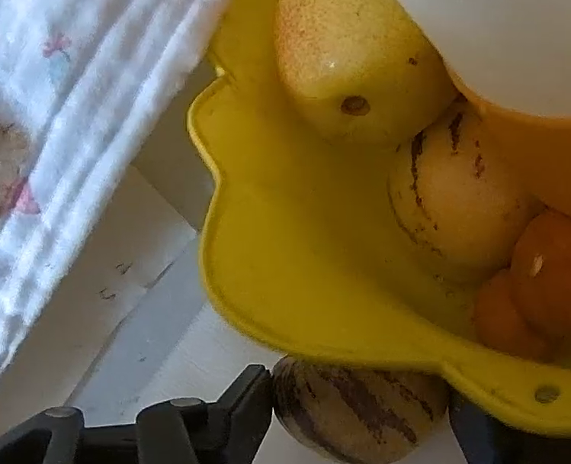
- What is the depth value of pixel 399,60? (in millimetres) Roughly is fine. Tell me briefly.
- Roughly 130 millimeters from the viewpoint.
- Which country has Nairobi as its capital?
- Nairobi is the capital of Kenya.
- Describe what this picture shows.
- A yellow wavy-edged dish holds several yellow and orange fruits, while a striped, rounded object sits below it by black gripper fingers and a printed white cloth hangs at the left.
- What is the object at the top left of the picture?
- It is a white cloth with a faint colored print.
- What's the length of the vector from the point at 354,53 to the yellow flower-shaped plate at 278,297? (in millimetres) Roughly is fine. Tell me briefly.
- ~66 millimeters
